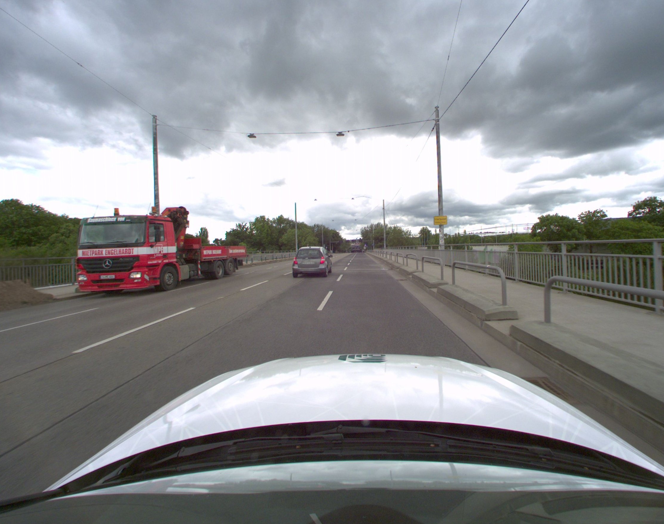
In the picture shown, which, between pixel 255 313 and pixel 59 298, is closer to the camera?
pixel 255 313

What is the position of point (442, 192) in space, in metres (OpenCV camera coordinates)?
(7.62, -4.70, 18.86)

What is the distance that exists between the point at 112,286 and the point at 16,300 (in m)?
2.24

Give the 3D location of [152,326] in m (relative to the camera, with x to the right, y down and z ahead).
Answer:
(-3.43, 1.21, 6.01)

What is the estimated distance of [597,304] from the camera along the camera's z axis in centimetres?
543

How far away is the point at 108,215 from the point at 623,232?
83871 mm

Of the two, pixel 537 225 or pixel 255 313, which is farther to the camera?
pixel 537 225

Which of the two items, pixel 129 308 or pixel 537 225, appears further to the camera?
pixel 537 225

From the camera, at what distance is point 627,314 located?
461 cm

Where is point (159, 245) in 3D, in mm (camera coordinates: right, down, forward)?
(-6525, -638, 11695)

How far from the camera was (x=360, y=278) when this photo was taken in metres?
13.6

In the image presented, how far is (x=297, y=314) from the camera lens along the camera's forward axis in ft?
22.0

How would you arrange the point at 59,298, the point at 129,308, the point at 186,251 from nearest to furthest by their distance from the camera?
the point at 129,308 < the point at 59,298 < the point at 186,251

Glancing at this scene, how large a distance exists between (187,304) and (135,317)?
1.26m

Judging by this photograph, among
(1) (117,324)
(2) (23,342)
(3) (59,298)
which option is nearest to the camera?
(2) (23,342)

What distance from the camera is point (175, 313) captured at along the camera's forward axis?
699 cm

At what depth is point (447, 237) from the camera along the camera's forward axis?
61904 millimetres

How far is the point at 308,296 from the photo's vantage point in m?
9.00

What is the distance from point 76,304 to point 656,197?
4121 inches

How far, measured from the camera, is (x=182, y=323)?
6145 millimetres

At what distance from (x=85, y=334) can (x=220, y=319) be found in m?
2.25

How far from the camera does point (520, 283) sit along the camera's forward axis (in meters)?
8.63

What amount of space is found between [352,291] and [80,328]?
659 centimetres
